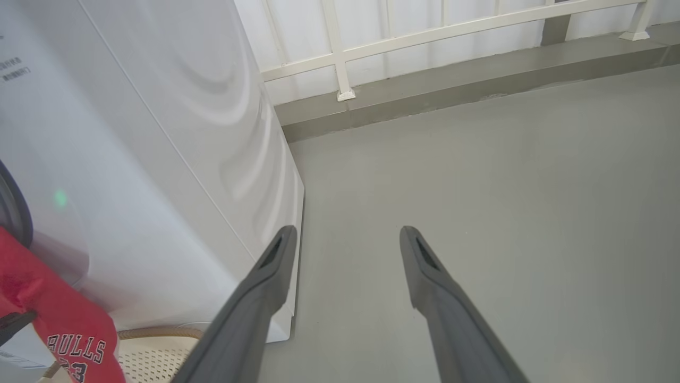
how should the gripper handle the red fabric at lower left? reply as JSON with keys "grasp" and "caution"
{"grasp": "pinch a loose fold of the fabric and lift slowly", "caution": "avoid snagging the basket or bumping the white appliance beside it"}

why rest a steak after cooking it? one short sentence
Resting helps the meat hold on to its juices when you cut it.

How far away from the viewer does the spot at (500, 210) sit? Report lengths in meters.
0.582 meters or so.

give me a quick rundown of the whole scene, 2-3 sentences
A large white appliance, which looks like a washing machine, stands on the left, with a red Bulls jersey and a cream perforated basket in the lower left corner. The floor is plain grey and mostly clear, with a white railing on a low grey ledge at the back. Two dark grey gripper fingers reach in from the bottom edge.

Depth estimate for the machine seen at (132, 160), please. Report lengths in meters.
Somewhere near 0.203 meters.

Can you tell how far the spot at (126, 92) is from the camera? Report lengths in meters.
About 0.205 meters from the camera.

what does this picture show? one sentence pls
A gripper's view of a grey floor with a white appliance, a red Bulls jersey and a basket on the left, and a white railing at the back.

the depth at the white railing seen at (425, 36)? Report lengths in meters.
About 0.971 meters from the camera.

